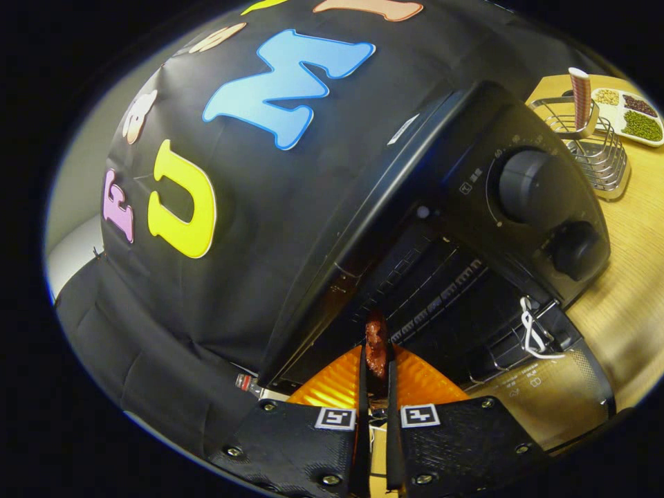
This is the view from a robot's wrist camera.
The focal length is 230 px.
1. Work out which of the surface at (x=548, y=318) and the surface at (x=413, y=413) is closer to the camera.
surface at (x=413, y=413)
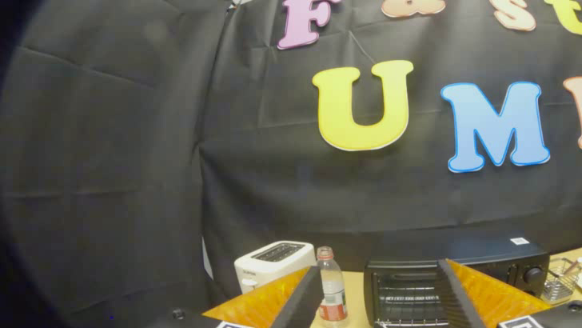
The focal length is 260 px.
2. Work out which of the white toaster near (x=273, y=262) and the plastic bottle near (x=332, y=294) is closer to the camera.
plastic bottle
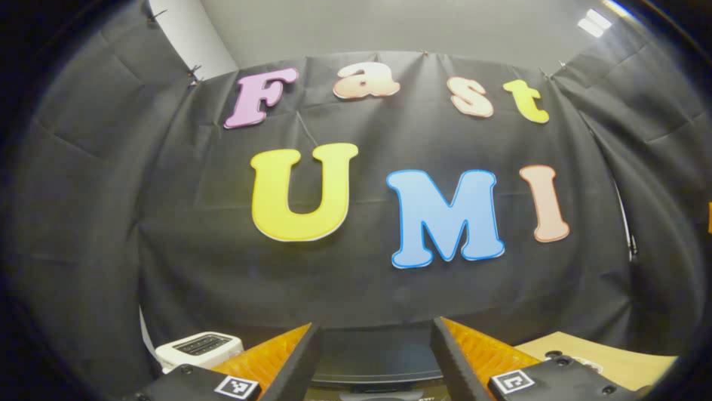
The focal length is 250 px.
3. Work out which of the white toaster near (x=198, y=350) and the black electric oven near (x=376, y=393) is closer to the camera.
black electric oven
